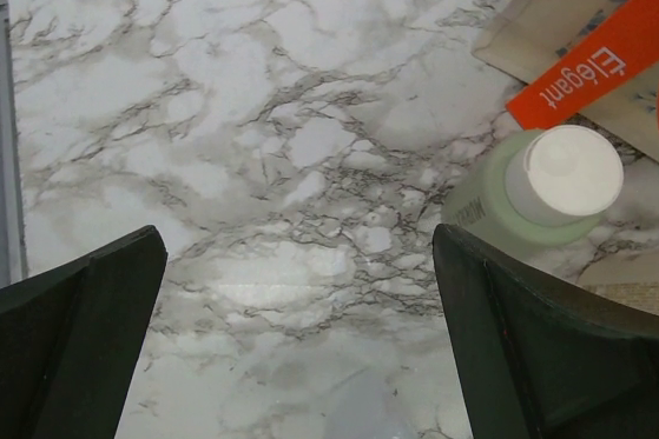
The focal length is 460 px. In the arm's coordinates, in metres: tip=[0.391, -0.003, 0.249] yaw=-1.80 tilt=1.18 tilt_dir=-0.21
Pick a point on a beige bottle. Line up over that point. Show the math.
Beige bottle: pixel (652, 283)
Going straight down, the gripper lands at: (323, 287)
Error right in the image ≈ 0.197 m
Error up in the image ≈ -0.006 m
Image right, in the arm's axes = (cos(yaw), sin(yaw)) = (cos(-1.80), sin(-1.80)) = (-0.227, -0.974)
Image up, in the arm's axes = (-sin(yaw), cos(yaw)) = (0.974, -0.227)
Move = error right × image right + error up × image up = 0.197 × (-0.227, -0.974) + (-0.006) × (0.974, -0.227) = (-0.051, -0.191) m
New position = tip + move = (0.391, -0.003) + (-0.051, -0.191) = (0.340, -0.194) m
Length of the move = √((-0.051)² + (-0.191)²) = 0.198 m
Already lined up (within 0.02 m)? 0.198 ≥ 0.02, so no
